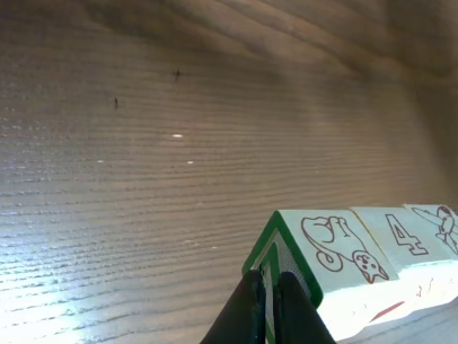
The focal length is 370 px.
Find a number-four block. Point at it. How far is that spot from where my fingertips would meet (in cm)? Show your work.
Where the fingertips would meet: pixel (267, 290), depth ≈ 9.5 cm
Number-four block: pixel (382, 262), depth ≈ 9.9 cm
Forward = object depth - fingertip depth = 9.9 - 9.5 = 0.4 cm
Right of the fingertips ≈ 3.1 cm
Down from the fingertips ≈ -0.6 cm
Distance = sqrt(forward^2 + right^2 + down^2) = sqrt(0.4^2 + 3.1^2 + (-0.6)^2) = 3.2 cm
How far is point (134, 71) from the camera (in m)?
0.19
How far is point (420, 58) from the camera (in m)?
0.35
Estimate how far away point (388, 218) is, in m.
0.12
